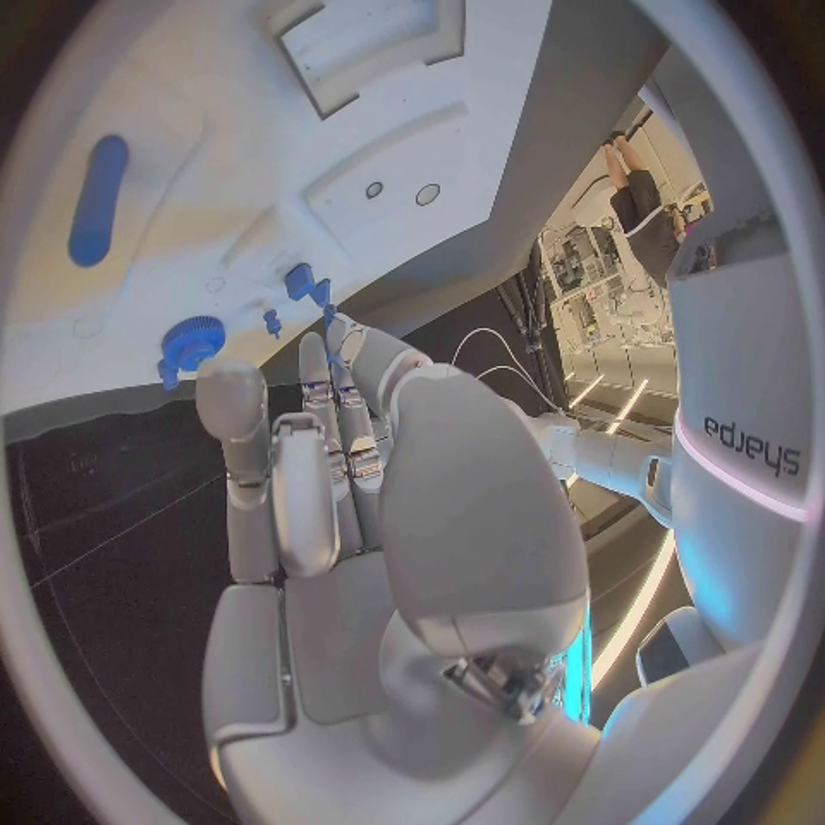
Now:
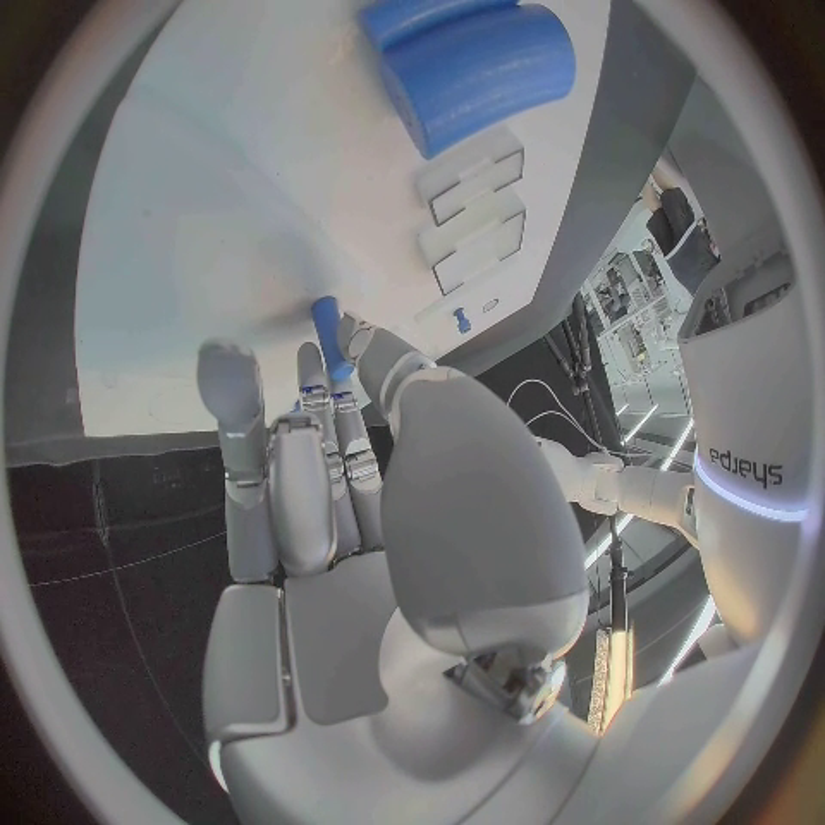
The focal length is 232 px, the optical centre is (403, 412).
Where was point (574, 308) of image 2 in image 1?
[531, 260]
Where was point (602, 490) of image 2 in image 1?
[557, 453]
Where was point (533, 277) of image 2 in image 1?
[489, 175]
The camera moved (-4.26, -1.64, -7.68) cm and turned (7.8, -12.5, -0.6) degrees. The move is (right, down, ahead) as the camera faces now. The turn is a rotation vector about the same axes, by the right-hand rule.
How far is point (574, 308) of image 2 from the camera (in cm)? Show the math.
Match in image 1: (531, 260)
Lens distortion: too large to triangulate
Depth by eye ~ 56.6 cm
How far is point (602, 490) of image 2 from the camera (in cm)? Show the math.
Match in image 1: (557, 453)
Lens distortion: too large to triangulate
Depth by eye ~ 41.7 cm
